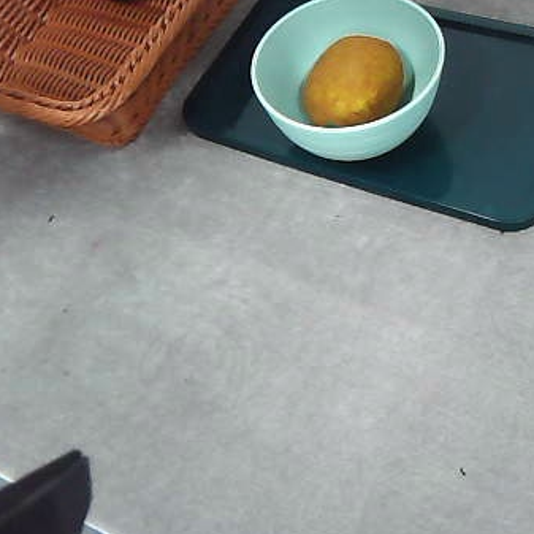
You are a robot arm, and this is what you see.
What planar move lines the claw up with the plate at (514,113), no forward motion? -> Right 10.7 centimeters, up 1.7 centimeters
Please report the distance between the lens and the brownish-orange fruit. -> About 44.4 centimeters
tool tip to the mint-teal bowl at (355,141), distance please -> About 32.4 centimeters
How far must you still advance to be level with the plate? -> About 38.0 centimeters
